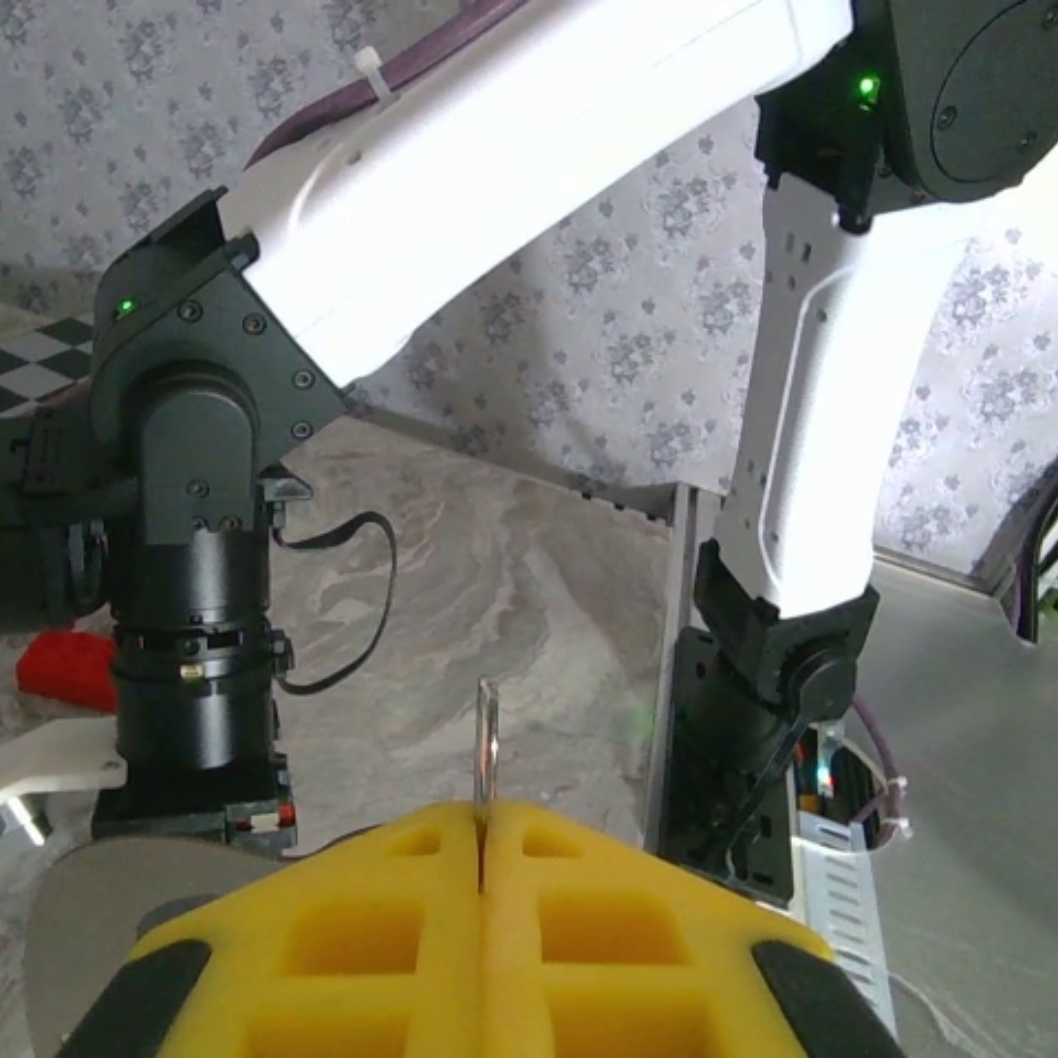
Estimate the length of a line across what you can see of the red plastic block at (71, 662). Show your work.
Real span ≈ 3.4 cm
Edge pixels: (62, 699), (80, 633)
Apparent span = √((80 - 62)² + (699 - 633)²) = 68 px
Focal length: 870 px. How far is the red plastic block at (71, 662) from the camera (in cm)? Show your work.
Distance from the camera = focal length · real span / apparent span = 870 · 3.4 / 68 = 43.5 cm
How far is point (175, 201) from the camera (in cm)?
77.5
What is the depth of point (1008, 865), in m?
0.50
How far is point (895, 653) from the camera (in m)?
0.65
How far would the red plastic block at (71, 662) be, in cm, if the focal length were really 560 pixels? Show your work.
Distance from the camera = focal length · real span / apparent span = 560 · 3.4 / 68 = 28.0 cm
